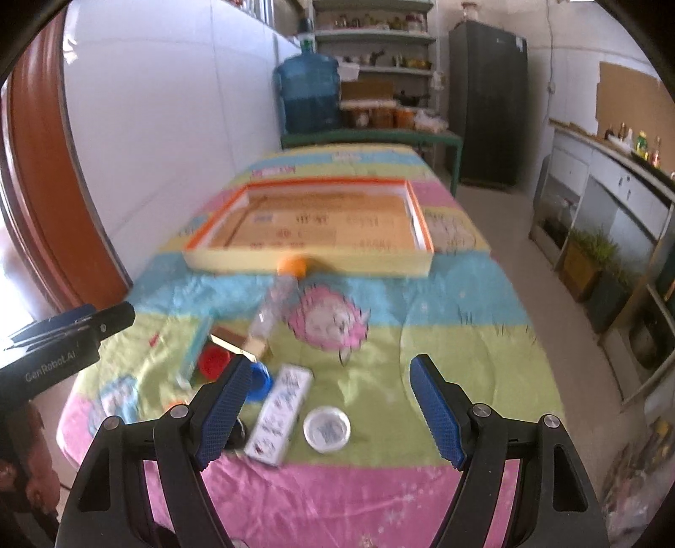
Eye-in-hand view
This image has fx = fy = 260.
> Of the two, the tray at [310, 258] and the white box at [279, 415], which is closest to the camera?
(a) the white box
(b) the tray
a
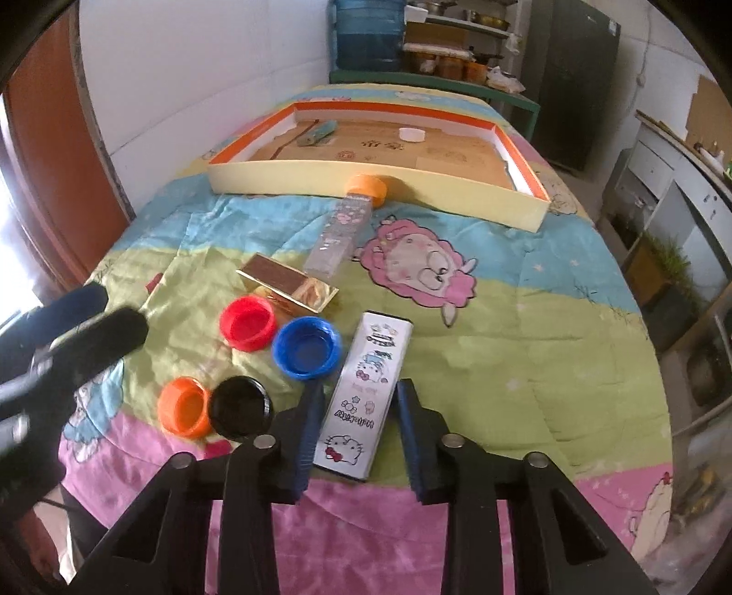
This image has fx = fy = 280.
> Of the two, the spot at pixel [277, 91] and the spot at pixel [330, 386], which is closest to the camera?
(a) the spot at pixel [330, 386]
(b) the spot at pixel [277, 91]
a
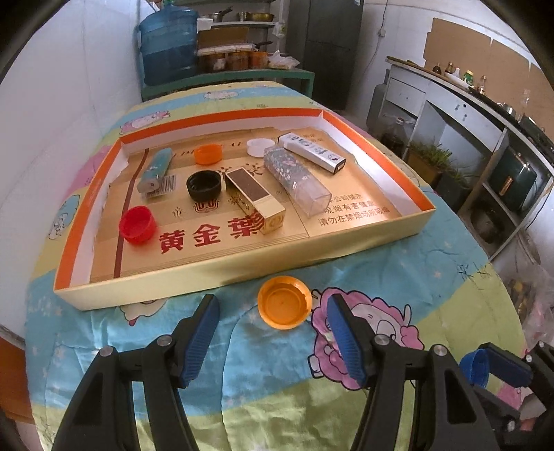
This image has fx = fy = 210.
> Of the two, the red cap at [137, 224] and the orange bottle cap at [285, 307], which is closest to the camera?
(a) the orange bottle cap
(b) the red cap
a
